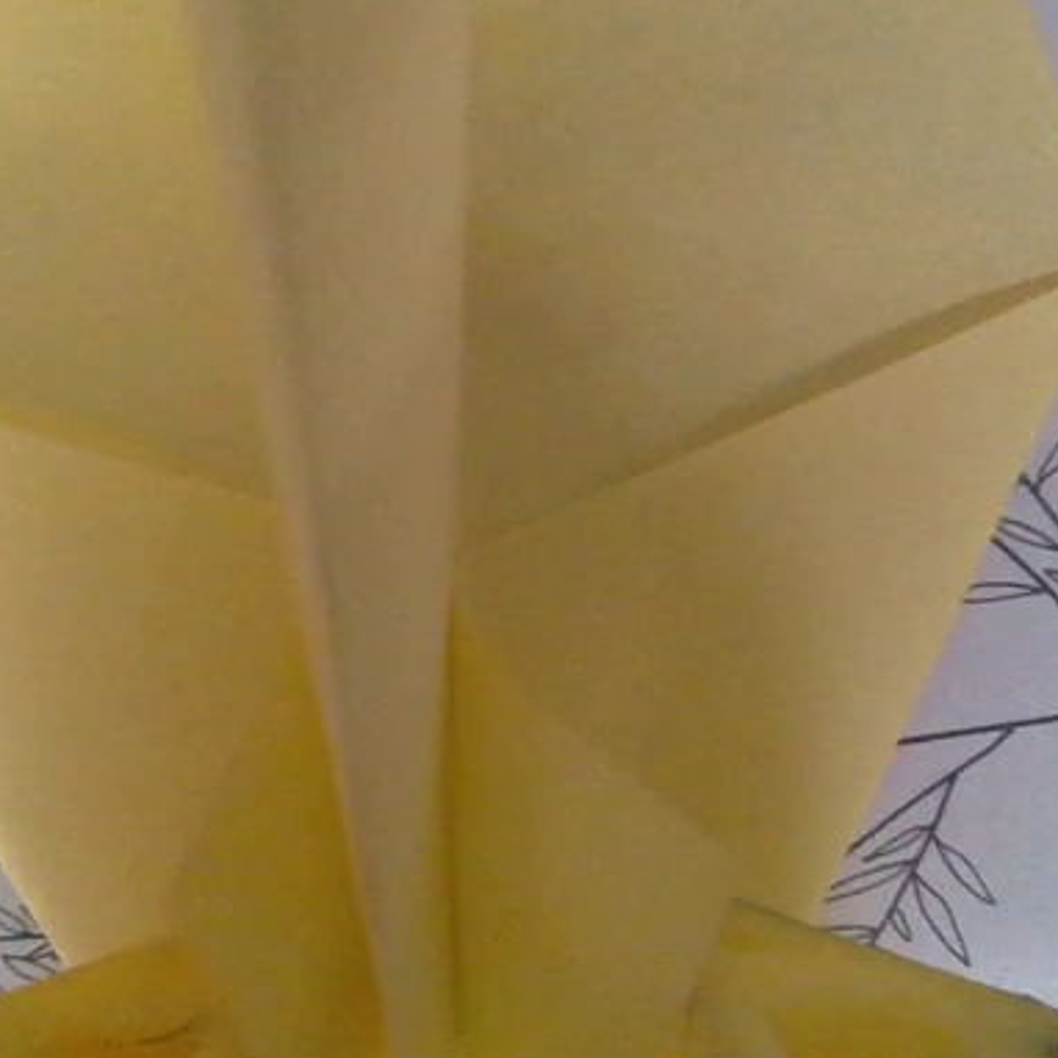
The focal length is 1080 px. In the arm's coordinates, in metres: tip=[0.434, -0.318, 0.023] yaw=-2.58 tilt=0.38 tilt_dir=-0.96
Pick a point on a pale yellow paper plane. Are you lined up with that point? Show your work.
Pale yellow paper plane: at (400, 294)
Going straight down, the gripper lands at: (484, 939)
Gap right in the picture: about -0.006 m
Gap up in the picture: about 0.055 m
Picture right, in the arm's axes = (cos(yaw), sin(yaw)) = (cos(-2.58), sin(-2.58)) = (-0.846, -0.533)
Picture up, in the arm's axes = (-sin(yaw), cos(yaw)) = (0.533, -0.846)
Move = gap right * picture right + gap up * picture up = -0.006 * (-0.846, -0.533) + 0.055 * (0.533, -0.846) = (0.034, -0.043) m
Goal = tip + move = (0.434, -0.318) + (0.034, -0.043) = (0.468, -0.361) m
Length of the move = sqrt(0.034^2 + (-0.043)^2) = 0.055 m
Lined up (within 0.02 m)? 0.055 >= 0.02, so no
